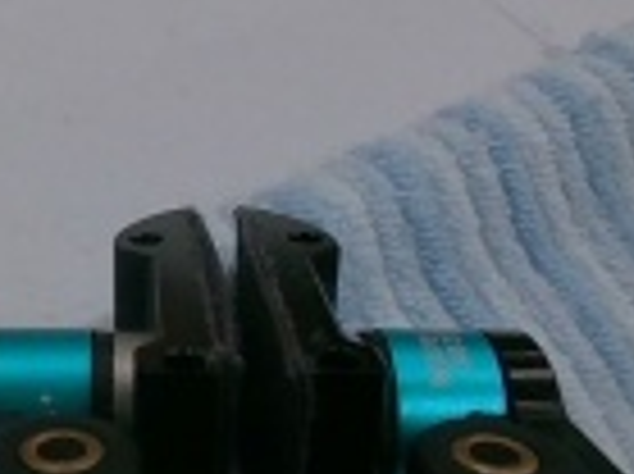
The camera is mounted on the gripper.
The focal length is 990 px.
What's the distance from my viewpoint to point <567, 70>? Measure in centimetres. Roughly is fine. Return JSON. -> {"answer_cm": 20}
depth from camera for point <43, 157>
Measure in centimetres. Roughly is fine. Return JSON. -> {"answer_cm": 17}
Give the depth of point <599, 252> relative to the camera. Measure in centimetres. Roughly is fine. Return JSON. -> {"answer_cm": 20}
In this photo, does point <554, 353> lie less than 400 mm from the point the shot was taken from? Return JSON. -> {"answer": true}
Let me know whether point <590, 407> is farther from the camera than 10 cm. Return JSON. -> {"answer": true}
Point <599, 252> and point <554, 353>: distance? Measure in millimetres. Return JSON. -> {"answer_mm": 26}
